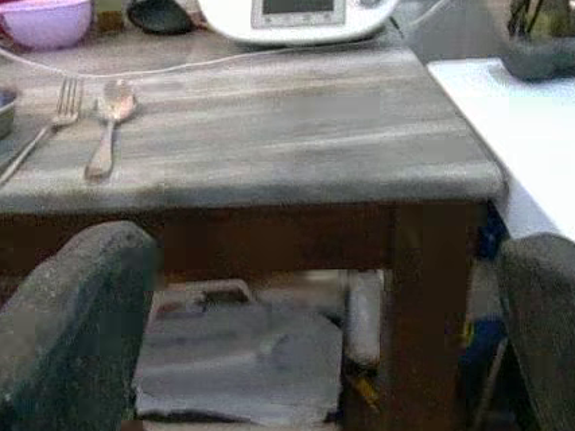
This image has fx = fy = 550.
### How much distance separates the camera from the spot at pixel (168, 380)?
32.8 inches

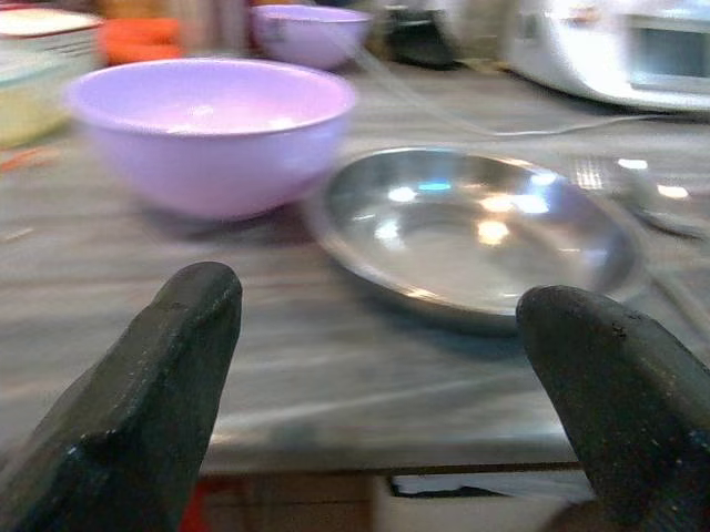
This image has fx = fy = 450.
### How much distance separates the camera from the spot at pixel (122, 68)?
9.9 inches

